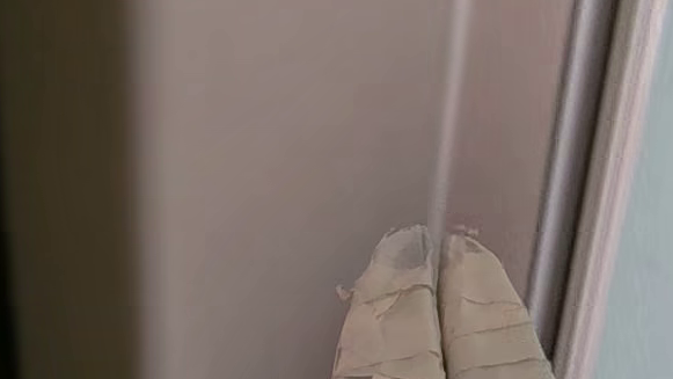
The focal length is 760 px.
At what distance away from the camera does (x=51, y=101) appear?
394 mm

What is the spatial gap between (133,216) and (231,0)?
0.12 metres

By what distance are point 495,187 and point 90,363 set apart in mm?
257

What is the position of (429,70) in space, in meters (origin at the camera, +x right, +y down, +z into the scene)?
(0.038, -0.048, 0.317)

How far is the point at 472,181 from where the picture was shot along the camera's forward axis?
0.32 m

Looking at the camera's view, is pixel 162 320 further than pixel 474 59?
Yes

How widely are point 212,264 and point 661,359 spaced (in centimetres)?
22.9

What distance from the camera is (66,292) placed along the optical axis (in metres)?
0.42

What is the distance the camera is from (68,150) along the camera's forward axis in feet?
1.30

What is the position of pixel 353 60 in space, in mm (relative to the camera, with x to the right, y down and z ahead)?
(8, -53, 328)

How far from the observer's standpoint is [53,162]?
15.86 inches

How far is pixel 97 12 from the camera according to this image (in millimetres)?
371

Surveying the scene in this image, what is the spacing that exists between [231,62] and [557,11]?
0.468ft

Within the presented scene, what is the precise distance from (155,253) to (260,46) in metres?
0.12

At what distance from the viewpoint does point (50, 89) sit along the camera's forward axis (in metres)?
0.39

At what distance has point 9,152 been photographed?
41.3cm

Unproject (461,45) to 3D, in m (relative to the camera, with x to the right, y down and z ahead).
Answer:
(0.050, -0.056, 0.310)

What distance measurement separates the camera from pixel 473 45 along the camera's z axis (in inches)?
12.14

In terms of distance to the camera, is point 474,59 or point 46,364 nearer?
point 474,59

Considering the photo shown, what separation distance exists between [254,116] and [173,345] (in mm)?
138
